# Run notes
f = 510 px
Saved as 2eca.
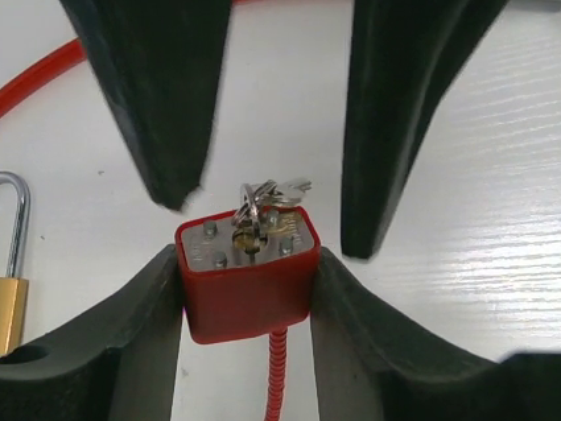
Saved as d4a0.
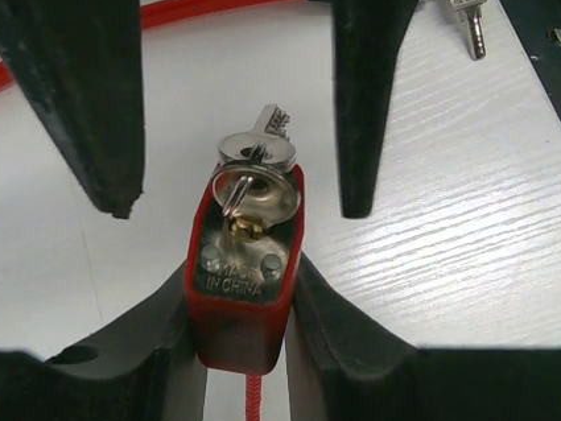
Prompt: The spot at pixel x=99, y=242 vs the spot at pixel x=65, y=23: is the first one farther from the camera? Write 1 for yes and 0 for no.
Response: 1

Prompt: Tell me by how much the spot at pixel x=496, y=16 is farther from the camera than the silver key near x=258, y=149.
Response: About 15.7 centimetres

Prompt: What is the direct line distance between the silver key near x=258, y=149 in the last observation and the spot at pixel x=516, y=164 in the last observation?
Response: About 18.3 centimetres

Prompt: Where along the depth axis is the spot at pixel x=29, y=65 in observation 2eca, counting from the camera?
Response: About 34.2 centimetres

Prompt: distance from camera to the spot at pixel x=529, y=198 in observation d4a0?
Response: About 23.7 centimetres

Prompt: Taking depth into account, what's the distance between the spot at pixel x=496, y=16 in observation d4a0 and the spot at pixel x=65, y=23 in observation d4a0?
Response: About 23.8 centimetres

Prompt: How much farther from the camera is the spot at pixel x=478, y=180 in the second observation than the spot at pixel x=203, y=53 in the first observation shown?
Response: 14.7 centimetres

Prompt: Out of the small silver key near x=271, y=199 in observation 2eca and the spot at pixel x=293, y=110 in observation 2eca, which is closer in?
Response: The small silver key near x=271, y=199 in observation 2eca

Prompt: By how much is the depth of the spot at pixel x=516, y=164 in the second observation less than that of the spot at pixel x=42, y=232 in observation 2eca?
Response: 7.1 centimetres

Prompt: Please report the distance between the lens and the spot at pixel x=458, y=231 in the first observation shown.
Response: About 23.9 centimetres

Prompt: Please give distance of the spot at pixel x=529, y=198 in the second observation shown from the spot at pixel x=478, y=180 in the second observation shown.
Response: About 2.4 centimetres

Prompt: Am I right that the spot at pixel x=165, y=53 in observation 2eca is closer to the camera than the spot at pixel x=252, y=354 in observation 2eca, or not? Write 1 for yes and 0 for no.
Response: 1

